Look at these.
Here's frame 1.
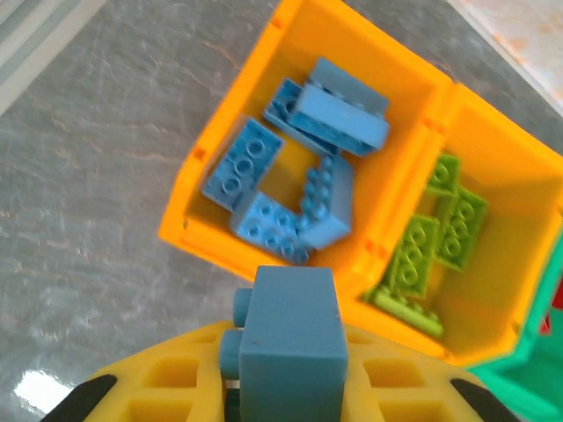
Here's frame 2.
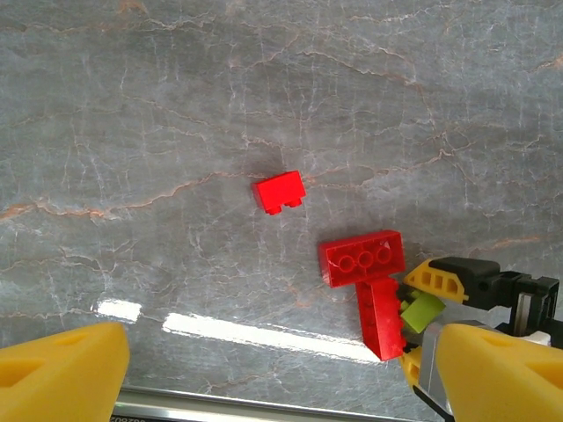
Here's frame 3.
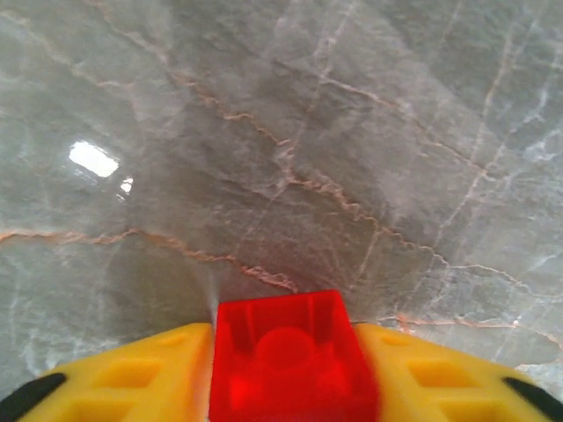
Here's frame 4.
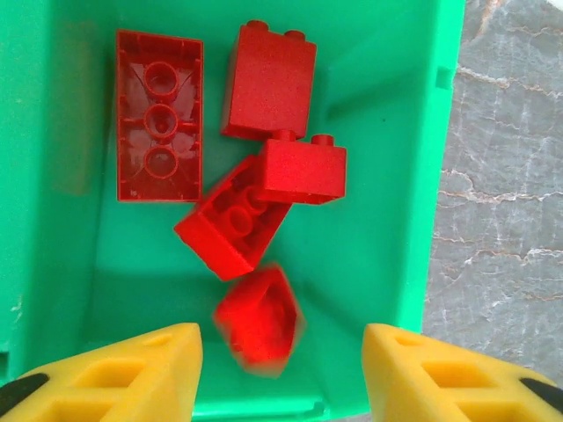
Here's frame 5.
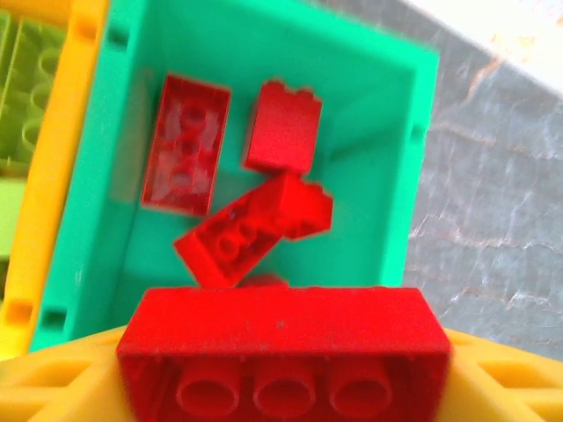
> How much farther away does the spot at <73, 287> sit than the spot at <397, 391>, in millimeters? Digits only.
36
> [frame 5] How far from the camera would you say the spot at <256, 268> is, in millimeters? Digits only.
195
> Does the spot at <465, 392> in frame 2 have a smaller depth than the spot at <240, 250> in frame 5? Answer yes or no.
yes
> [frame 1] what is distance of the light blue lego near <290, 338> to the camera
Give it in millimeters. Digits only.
68
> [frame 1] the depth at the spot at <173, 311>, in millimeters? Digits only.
259
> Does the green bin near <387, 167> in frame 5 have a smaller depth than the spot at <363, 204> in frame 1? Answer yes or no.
yes
